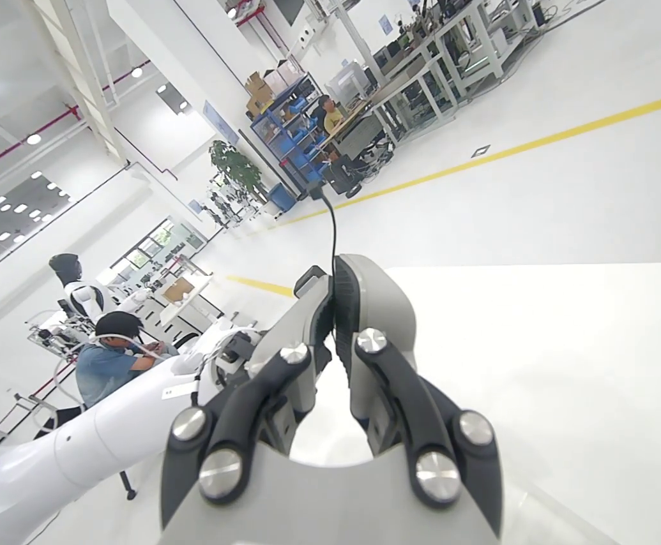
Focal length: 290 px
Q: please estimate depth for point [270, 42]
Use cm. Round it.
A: 566 centimetres
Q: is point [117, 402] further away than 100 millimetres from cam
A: Yes
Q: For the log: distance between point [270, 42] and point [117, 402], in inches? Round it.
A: 283 inches
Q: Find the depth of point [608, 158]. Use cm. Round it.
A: 142 centimetres
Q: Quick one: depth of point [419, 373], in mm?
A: 426 millimetres
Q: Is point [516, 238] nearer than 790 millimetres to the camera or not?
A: No
